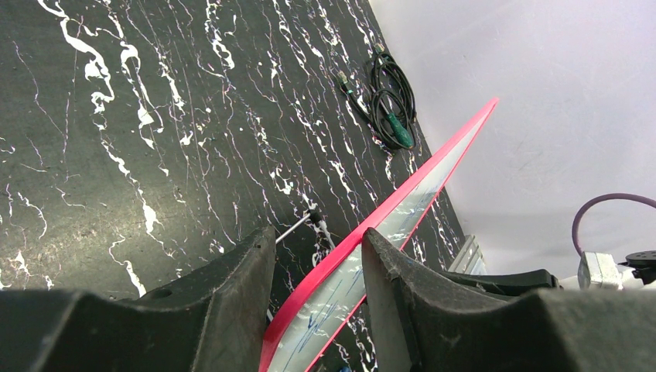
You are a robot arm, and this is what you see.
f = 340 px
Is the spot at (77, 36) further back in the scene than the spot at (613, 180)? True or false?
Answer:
False
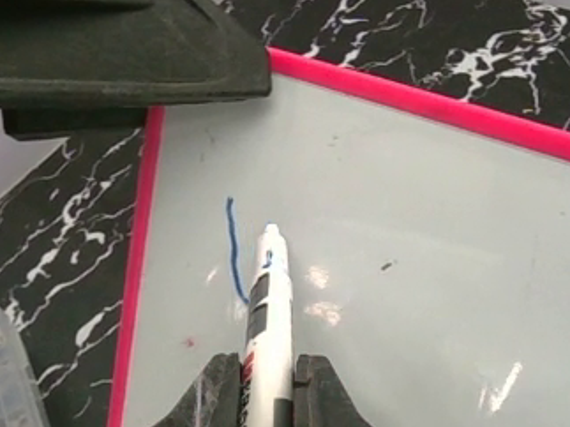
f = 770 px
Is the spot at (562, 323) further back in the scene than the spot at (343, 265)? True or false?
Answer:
False
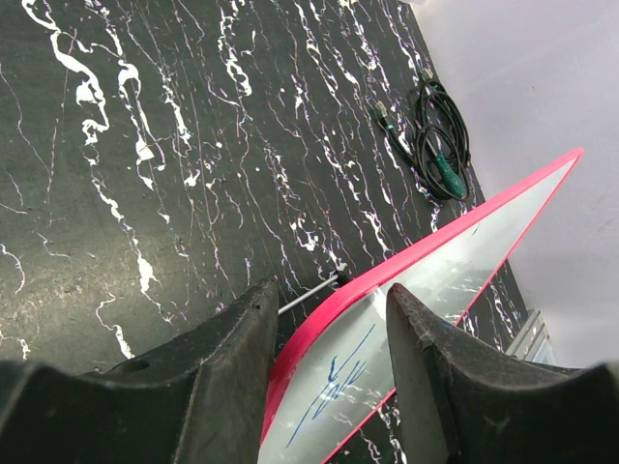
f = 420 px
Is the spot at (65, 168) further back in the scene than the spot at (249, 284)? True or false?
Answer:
False
